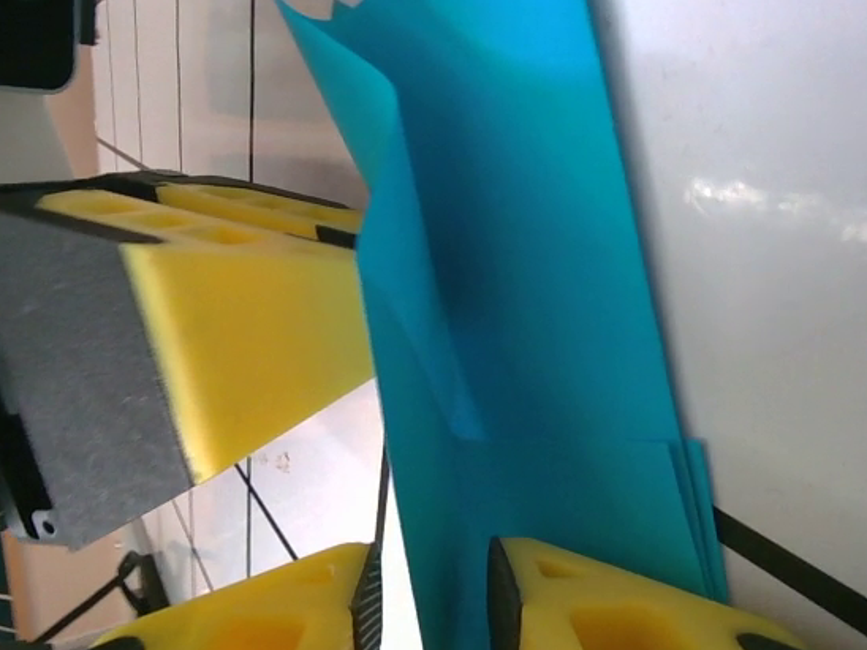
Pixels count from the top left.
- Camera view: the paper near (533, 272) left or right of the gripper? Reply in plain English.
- From the hand's current position, the paper near (533, 272) is to the right.
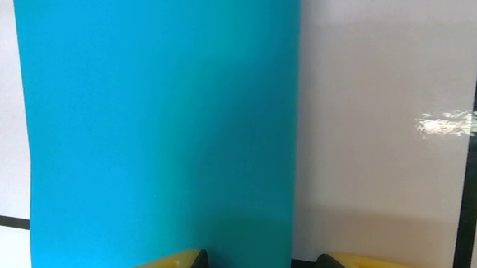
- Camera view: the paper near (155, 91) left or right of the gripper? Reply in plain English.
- From the hand's current position, the paper near (155, 91) is to the left.
